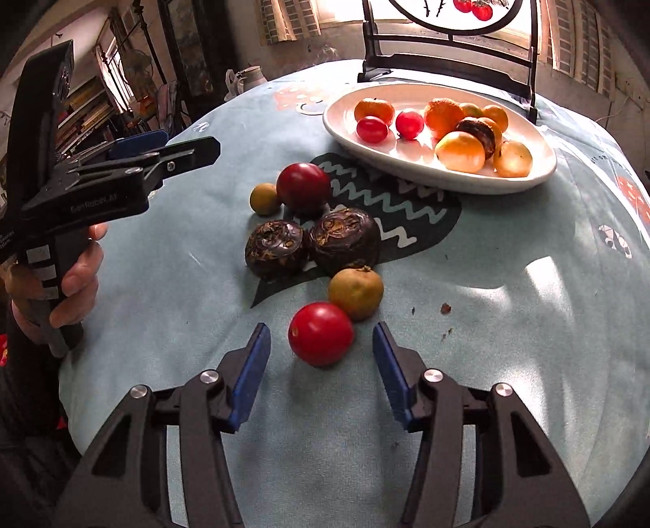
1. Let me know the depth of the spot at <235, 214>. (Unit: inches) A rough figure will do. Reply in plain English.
About 8 inches.
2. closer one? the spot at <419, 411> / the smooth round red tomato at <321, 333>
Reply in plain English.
The spot at <419, 411> is the nearer one.
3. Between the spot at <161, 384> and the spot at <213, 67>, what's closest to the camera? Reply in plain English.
The spot at <161, 384>, I think.
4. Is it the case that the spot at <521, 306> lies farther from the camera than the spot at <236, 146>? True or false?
false
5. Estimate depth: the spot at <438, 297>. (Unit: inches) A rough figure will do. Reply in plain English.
The camera is 5 inches from the spot at <438, 297>.
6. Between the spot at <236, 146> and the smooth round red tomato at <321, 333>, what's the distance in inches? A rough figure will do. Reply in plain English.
I get 11 inches.
